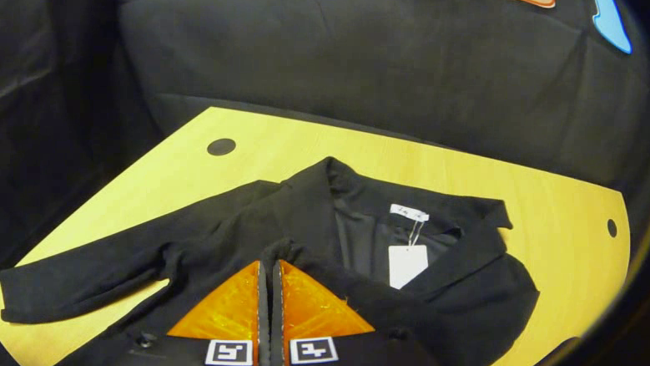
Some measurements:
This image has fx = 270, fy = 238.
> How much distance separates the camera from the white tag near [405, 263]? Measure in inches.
approximately 11.1 in
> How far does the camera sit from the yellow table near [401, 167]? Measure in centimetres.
approximately 43.5 cm
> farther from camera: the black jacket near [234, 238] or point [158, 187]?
point [158, 187]
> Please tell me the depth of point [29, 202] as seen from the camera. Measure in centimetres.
approximately 46.0 cm
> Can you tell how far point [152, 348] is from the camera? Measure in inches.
approximately 2.1 in
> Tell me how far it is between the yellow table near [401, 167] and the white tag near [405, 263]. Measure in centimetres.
approximately 20.0 cm
